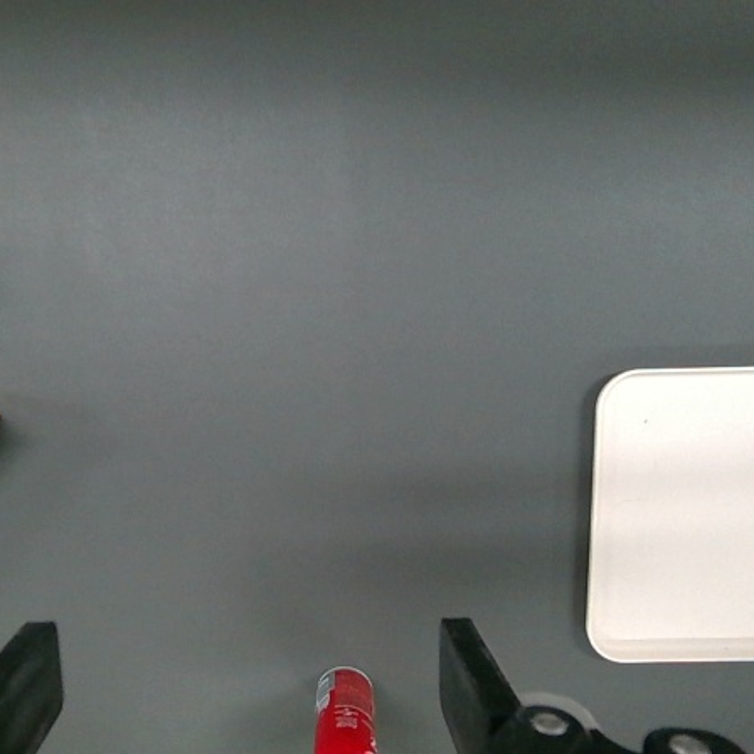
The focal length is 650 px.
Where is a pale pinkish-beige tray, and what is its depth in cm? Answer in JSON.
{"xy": [717, 514], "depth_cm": 57.8}
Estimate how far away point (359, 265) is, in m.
0.55
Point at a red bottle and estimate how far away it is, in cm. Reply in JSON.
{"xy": [345, 736], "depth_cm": 51.3}
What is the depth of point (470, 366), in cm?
56.4
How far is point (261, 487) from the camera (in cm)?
58.3
